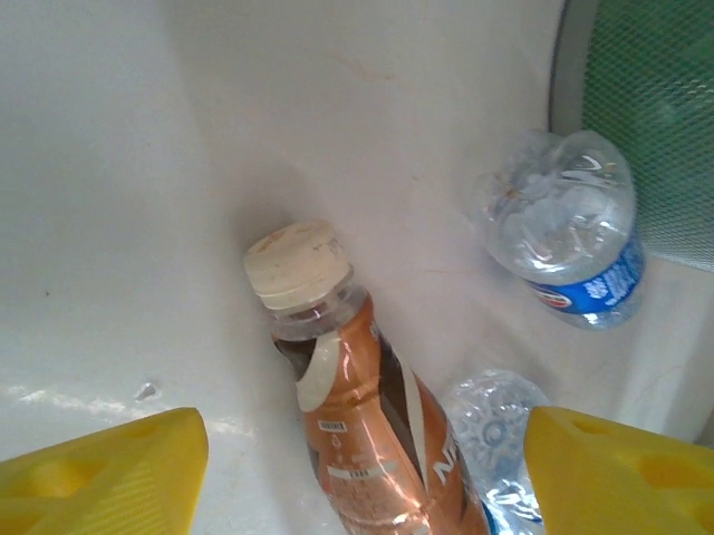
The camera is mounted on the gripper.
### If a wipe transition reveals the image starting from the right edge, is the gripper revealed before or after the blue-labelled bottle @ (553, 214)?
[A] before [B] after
[B]

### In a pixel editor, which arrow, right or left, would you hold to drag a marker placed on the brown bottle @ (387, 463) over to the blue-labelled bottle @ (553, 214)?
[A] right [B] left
[A]

